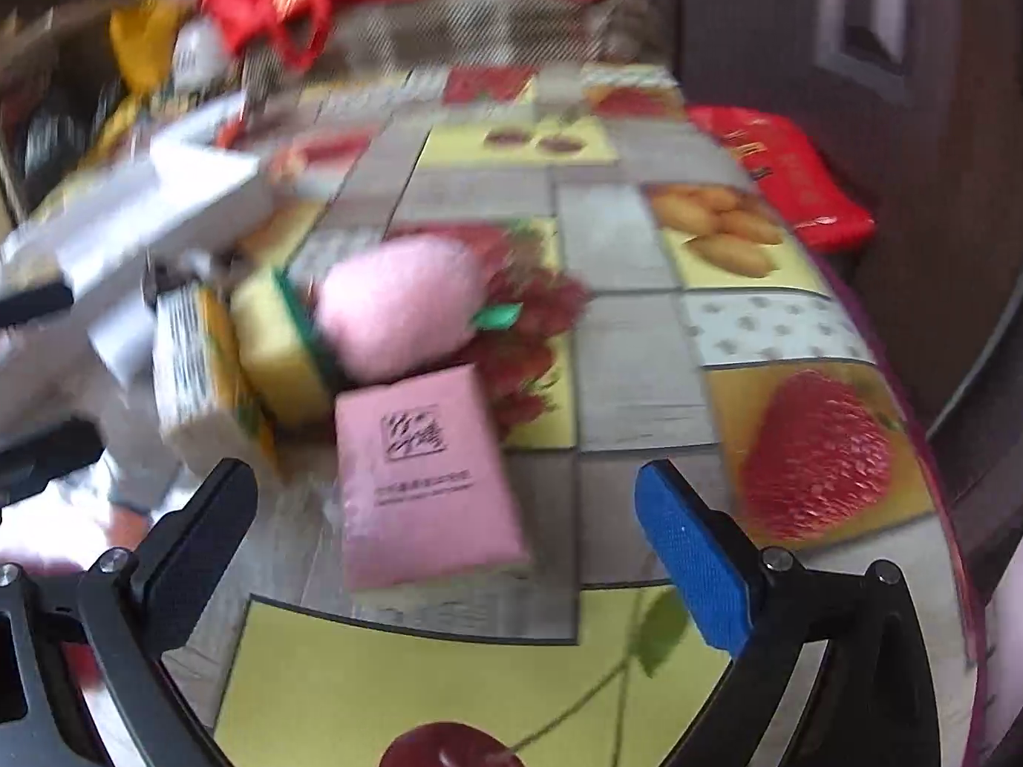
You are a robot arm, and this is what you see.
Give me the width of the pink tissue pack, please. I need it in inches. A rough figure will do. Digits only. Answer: 2
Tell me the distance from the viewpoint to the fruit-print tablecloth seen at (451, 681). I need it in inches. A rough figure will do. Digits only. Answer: 4
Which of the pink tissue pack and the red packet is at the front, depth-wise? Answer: pink tissue pack
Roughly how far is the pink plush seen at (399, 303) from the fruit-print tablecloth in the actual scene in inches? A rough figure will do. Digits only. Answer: 5
